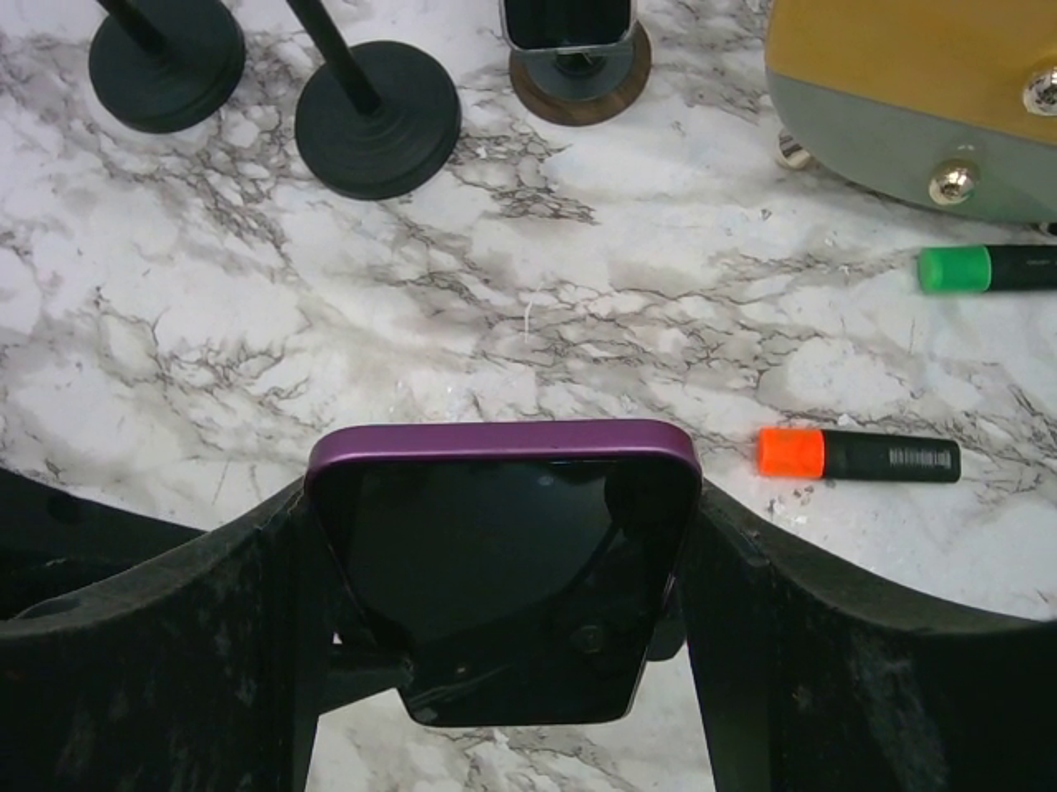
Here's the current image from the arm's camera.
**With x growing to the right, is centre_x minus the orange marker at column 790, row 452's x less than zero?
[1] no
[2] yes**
[2]

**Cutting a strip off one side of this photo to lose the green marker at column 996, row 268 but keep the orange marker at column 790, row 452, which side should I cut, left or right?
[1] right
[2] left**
[1]

